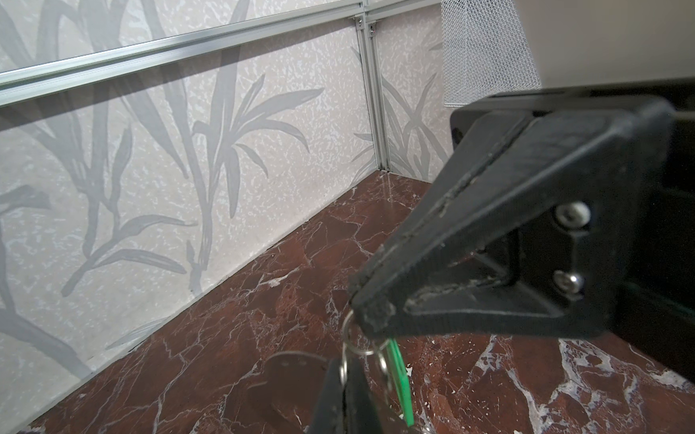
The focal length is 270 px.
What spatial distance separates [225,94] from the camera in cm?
51.6

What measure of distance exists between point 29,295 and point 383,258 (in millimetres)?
590

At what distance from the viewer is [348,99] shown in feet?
2.381

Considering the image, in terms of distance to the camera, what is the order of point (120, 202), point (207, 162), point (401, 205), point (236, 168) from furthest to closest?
1. point (401, 205)
2. point (236, 168)
3. point (207, 162)
4. point (120, 202)

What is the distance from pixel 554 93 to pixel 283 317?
45.0 centimetres

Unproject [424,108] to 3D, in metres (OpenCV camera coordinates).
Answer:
(0.196, -0.260, 0.688)

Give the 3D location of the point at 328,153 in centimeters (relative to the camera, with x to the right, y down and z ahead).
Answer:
(-5.2, -16.1, 72.3)

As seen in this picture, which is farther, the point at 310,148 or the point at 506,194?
the point at 310,148

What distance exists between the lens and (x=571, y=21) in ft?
0.264

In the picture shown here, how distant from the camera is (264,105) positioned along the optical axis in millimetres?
573

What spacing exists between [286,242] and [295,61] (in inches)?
14.95

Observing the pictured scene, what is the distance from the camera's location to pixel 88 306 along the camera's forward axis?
1.472 feet

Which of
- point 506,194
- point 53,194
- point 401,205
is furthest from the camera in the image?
point 401,205

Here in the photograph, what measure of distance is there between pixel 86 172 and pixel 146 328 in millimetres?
286

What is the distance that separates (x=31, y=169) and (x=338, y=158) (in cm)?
57.0

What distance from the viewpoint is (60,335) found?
0.432m

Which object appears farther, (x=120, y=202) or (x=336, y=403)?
(x=120, y=202)

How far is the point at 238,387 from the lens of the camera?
0.375 m

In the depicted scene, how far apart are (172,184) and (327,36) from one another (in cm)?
45.7

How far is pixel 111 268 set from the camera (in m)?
0.459

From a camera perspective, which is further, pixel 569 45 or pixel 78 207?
pixel 78 207

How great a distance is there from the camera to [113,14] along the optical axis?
0.387m

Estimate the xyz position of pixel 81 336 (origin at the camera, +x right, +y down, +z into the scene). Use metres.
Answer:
(-0.454, 0.191, 0.451)
